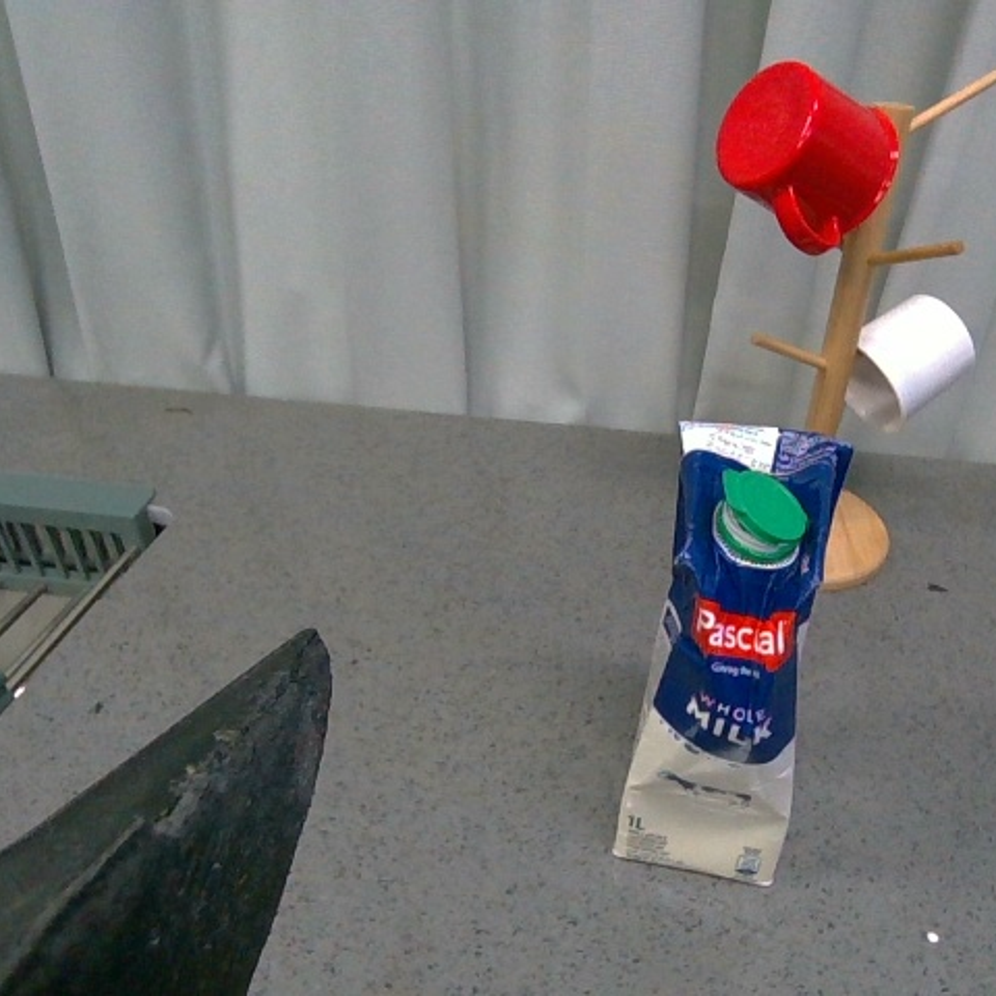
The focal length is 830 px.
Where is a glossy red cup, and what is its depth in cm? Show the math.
Pixel: (812, 154)
Edge pixels: (744, 90), (873, 210)
Size in the image = sqrt((873 - 744)^2 + (210 - 90)^2) = 176 px
Real size ≈ 9.0 cm
Depth = focal length * real size / size in the image = 830 * 9.0 / 176 = 42.4 cm
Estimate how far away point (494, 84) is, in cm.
58.6
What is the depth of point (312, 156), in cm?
62.3
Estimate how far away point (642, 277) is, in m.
0.64
